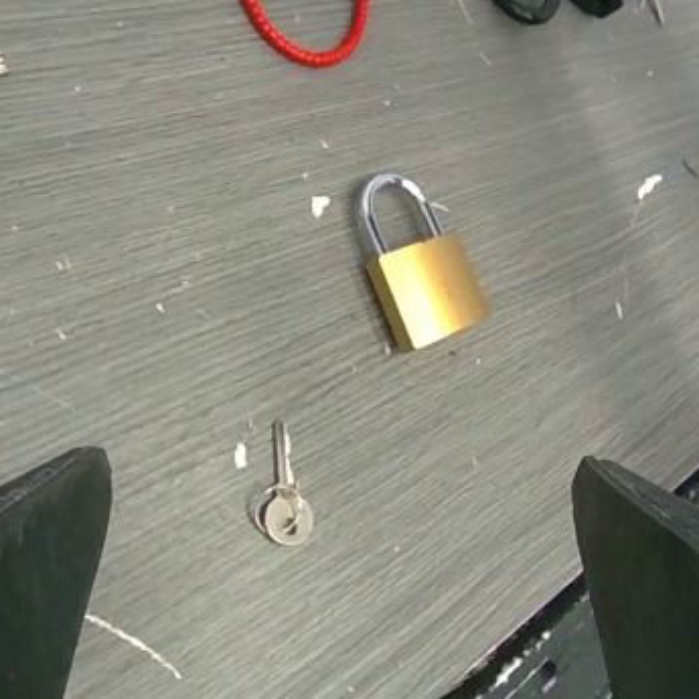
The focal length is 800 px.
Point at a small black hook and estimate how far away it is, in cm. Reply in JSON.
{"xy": [527, 15], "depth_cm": 40.4}
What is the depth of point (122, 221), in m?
0.265
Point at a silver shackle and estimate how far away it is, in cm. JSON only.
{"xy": [383, 181], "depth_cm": 33.1}
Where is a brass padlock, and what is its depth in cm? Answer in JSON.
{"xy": [424, 282], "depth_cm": 31.4}
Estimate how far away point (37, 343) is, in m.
0.240
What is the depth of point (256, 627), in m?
0.263
